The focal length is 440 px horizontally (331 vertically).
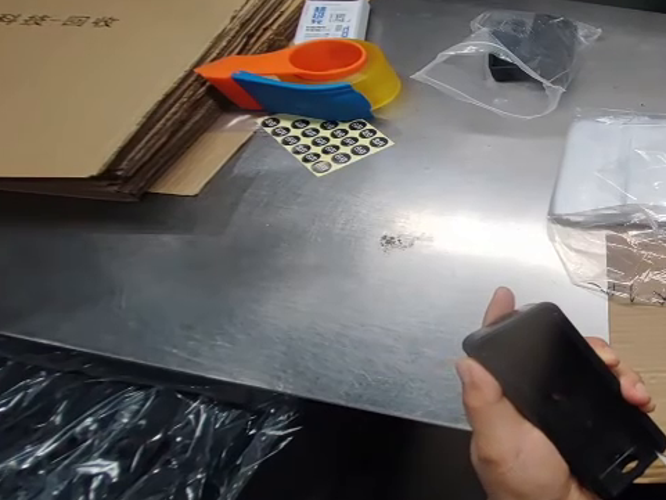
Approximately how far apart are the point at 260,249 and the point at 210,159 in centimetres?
16.2

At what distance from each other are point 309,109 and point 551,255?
35.4 cm

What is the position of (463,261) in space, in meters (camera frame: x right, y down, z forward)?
(0.098, 0.014, 0.423)

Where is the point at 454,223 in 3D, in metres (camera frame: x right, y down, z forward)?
(0.096, -0.034, 0.448)

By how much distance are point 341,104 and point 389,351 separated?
0.348 meters

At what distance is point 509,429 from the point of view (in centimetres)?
18.6

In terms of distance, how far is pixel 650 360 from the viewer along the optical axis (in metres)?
0.297

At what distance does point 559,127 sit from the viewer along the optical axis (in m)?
0.443

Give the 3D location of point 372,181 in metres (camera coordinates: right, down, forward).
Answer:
(0.030, -0.093, 0.521)

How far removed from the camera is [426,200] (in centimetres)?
47.8

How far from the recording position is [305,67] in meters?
0.581

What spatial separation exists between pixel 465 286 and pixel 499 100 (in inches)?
10.96

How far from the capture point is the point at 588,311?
1.132 ft

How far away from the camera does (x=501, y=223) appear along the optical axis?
1.386 ft

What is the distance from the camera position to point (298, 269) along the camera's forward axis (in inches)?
19.66

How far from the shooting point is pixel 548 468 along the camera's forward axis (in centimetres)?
18.1

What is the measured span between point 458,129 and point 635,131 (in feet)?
0.645
